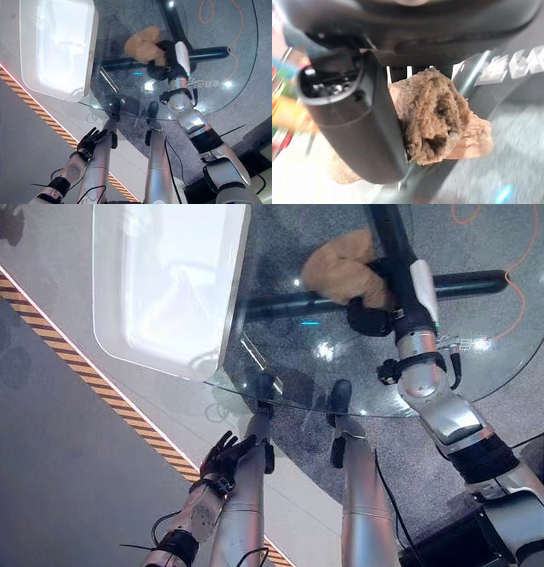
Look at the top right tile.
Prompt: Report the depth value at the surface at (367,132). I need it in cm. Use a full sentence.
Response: Looking through the camera, the surface at (367,132) is about 6.6 cm away.

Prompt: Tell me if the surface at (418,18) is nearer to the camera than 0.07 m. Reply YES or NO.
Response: YES

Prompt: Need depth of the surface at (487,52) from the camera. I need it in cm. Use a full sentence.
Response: Seen from the camera, the surface at (487,52) lies at a depth of 17.8 cm.

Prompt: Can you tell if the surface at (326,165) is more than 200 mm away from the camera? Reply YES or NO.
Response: NO

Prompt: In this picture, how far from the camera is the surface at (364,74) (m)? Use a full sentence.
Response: From where the picture was taken, the surface at (364,74) is about 0.058 m away.

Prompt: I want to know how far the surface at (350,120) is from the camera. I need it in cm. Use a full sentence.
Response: The surface at (350,120) appears at a camera distance of 6.0 cm.

